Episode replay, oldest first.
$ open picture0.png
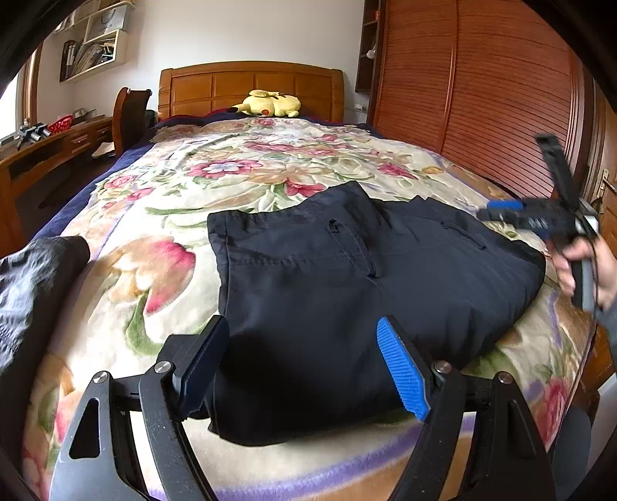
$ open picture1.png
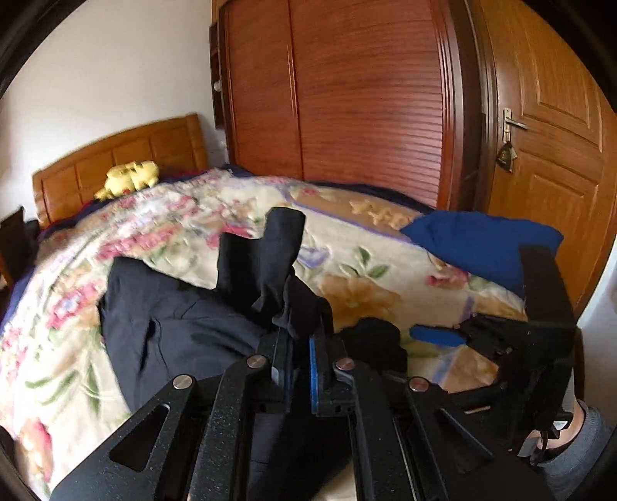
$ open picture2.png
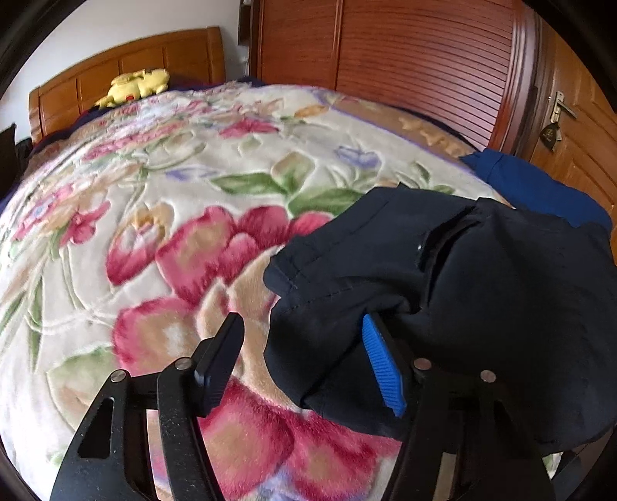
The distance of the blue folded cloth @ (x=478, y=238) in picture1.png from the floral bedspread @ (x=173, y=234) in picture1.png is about 832 mm.
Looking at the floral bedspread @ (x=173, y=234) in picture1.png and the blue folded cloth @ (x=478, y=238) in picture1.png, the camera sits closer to the blue folded cloth.
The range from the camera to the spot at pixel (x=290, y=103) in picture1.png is 939 mm.
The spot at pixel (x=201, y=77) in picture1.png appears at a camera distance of 1342 mm.
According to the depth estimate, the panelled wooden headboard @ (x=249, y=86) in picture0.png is 1330 mm from the camera.
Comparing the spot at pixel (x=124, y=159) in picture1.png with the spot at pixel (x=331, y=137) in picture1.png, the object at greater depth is the spot at pixel (x=124, y=159) in picture1.png.
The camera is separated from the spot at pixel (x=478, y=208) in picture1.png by 947 mm.
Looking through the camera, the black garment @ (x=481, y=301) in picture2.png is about 112 mm away.
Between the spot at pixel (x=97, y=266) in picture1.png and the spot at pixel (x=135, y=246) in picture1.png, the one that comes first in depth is the spot at pixel (x=97, y=266) in picture1.png.
